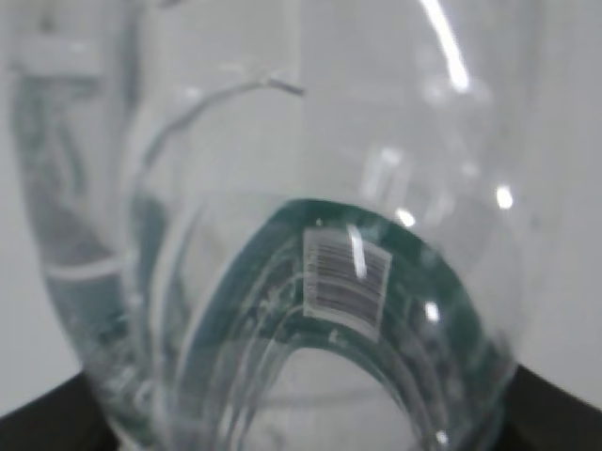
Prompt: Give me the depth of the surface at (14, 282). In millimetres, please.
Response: about 295 mm

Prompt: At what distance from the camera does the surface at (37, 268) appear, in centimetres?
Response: about 31.4 cm

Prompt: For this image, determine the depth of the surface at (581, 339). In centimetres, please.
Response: about 23.1 cm

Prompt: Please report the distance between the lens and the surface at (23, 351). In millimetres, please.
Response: about 309 mm

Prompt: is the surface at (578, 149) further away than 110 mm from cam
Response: yes

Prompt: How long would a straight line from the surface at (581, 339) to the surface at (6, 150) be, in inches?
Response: about 13.1 in

